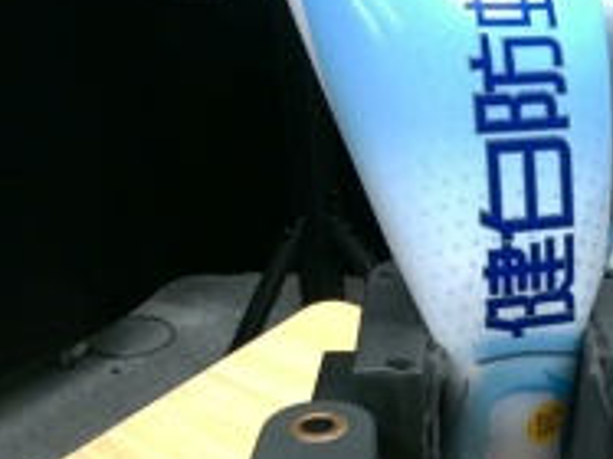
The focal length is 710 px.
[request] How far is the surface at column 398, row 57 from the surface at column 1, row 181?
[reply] 4.6 ft
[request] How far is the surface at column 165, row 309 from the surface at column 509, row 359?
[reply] 6.2 ft
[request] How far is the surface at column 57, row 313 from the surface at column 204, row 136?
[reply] 1.6 ft
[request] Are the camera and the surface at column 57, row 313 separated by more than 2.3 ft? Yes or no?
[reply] Yes
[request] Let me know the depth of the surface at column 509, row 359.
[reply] 0.3 ft
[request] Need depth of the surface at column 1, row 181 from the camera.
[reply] 4.5 ft
